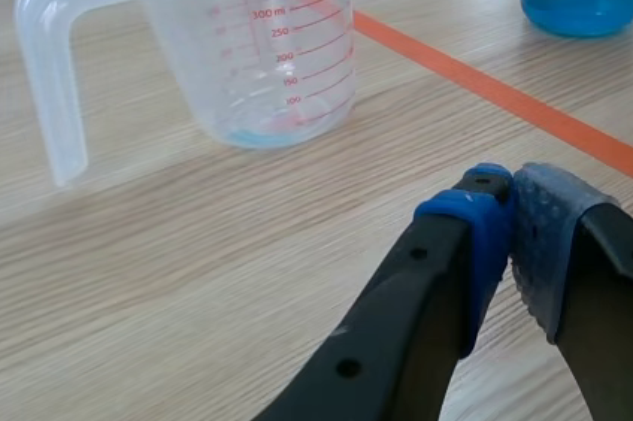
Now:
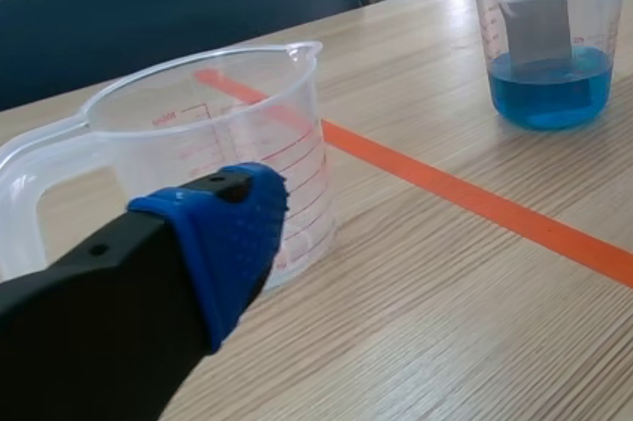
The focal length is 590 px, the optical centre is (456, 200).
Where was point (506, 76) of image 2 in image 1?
out of view
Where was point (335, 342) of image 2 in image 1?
[346, 198]
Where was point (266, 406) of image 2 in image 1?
[277, 244]
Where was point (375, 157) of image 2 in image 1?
[398, 45]
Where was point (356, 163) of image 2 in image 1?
[378, 48]
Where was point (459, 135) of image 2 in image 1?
[483, 33]
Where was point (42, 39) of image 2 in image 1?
out of view
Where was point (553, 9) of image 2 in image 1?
out of view
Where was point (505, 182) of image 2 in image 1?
[524, 79]
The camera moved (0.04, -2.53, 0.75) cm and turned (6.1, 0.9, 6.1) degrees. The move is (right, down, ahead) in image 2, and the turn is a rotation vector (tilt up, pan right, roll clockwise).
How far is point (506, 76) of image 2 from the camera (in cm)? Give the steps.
Match in image 1: out of view, so can't triangulate
Depth ≈ 35.8 cm
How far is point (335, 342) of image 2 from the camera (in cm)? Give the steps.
Match in image 1: (346, 198)
Lens distortion: small
Without the rotation = (346, 198) rotated by (-6.1, -0.9, -6.1) degrees = (339, 273)
Parallax in y = 273 - 342 = -69 px
Pixels from centre = 273 - 200 = 73 px
Depth = (focal length · move down - pixels from centre · move ahead) / parallax = (590 · (-2.53) - 73 · 0.75) / (-69) = (-1492.7 - 54.75) / (-69) = -1547.45 / (-69) = 22.4 cm
